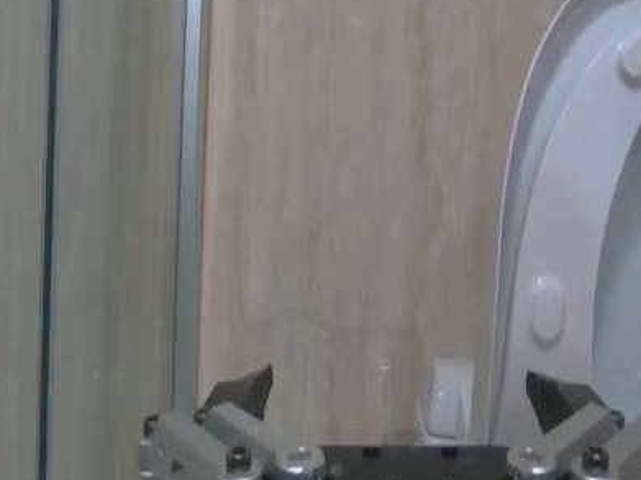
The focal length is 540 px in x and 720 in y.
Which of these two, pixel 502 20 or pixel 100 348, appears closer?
pixel 100 348

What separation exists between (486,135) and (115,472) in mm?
692

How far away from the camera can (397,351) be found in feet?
2.89

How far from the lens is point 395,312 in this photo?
2.896ft

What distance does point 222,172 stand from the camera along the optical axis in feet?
2.94

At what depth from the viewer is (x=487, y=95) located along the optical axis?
0.88 m

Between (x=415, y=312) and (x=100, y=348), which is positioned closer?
(x=100, y=348)

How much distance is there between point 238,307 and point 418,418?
32.7cm

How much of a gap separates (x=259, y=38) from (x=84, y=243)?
1.278 ft

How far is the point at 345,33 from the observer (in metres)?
0.89

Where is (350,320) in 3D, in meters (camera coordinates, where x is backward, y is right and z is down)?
(-0.885, 0.048, 0.098)

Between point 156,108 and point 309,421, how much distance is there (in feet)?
1.43

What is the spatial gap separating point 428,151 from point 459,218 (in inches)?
3.91

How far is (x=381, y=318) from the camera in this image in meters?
0.88

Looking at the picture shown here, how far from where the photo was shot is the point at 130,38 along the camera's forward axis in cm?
73.3

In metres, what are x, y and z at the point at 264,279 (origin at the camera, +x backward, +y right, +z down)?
(-0.892, -0.091, 0.047)

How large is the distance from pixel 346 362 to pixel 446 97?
0.37 metres

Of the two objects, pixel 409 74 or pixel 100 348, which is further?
pixel 409 74

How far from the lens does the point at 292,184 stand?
891 millimetres

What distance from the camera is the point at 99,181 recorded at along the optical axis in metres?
0.67

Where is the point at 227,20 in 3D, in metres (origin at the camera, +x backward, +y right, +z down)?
(-0.894, -0.154, -0.272)
